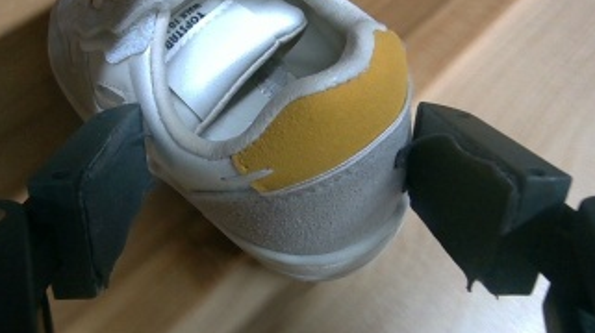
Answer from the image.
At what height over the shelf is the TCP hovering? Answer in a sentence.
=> The fingertips are 4.6 centimetres off the shelf.
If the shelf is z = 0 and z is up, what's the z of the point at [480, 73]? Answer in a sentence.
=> The point at [480, 73] is 0.0 centimetres above the shelf.
